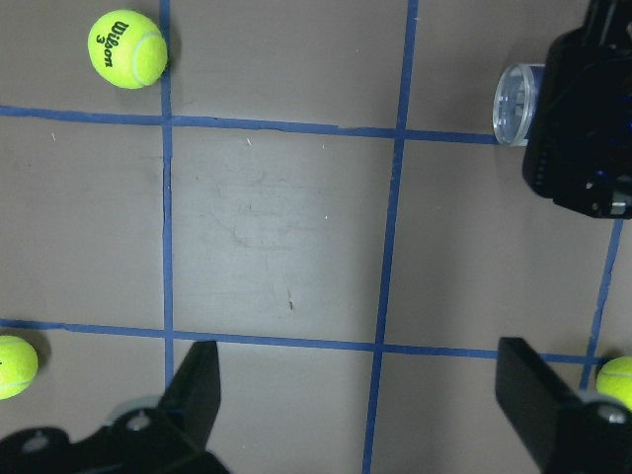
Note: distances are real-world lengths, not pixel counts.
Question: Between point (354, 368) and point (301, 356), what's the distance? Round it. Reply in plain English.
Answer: Looks like 6 cm.

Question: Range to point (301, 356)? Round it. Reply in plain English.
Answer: 54 cm, roughly.

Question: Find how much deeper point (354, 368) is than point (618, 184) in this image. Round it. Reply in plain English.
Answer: 28 cm more distance.

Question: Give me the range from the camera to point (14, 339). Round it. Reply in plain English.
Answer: It's 52 cm away.

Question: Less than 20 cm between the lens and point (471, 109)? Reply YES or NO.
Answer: NO

